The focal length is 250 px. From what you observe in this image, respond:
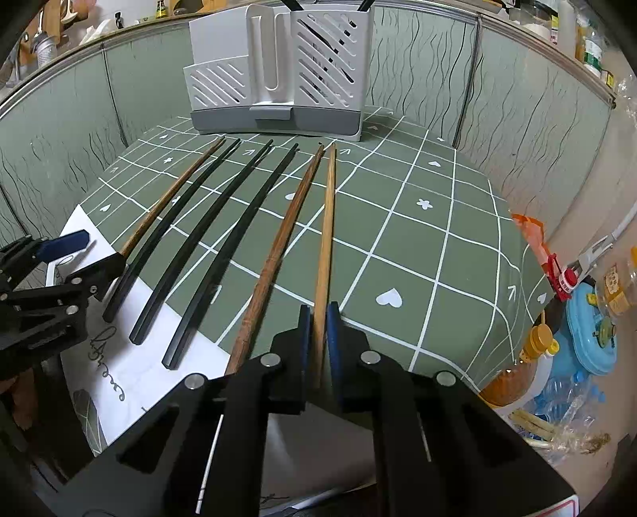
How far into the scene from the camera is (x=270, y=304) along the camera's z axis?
0.135 meters

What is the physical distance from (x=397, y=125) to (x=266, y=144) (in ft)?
0.695

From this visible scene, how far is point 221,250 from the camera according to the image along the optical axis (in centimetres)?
15.8

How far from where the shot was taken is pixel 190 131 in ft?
1.030

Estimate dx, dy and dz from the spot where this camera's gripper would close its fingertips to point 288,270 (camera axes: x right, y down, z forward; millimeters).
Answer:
(-18, -27, 21)

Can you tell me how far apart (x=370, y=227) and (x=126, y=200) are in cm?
25.0

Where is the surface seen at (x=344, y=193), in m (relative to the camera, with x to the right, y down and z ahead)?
(0.024, -0.051, 0.200)

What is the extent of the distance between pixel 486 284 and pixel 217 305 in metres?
0.178

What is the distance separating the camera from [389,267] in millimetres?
152

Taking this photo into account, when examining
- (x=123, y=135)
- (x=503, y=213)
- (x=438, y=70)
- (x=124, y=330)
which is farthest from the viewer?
(x=123, y=135)

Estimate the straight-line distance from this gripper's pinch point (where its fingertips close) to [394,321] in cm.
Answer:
4.2

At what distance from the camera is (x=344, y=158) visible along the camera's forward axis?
241 mm

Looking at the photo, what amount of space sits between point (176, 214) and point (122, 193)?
115mm

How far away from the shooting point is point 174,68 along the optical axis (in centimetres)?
56.7

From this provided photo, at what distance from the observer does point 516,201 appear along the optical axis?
53.0 cm

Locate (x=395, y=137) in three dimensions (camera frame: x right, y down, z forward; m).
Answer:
(0.107, -0.158, 0.294)

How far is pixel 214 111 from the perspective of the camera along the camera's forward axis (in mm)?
268

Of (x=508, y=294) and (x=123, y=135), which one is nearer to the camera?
(x=508, y=294)

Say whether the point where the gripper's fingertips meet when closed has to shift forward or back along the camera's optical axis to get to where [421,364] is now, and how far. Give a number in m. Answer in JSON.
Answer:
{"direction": "back", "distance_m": 0.019}

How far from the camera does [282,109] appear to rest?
0.250 m

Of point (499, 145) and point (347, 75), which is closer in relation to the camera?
point (347, 75)

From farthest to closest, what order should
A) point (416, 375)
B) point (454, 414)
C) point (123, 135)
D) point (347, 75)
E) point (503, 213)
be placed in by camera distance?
point (123, 135)
point (347, 75)
point (503, 213)
point (416, 375)
point (454, 414)

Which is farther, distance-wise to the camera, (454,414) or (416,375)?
(416,375)

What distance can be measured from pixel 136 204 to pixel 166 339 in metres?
0.159

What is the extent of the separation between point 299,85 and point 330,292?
0.233m

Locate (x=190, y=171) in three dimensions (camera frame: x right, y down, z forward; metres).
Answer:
(-0.131, -0.087, 0.222)

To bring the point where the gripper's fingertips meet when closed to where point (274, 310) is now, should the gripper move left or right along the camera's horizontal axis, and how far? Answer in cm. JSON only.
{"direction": "left", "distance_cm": 2.4}
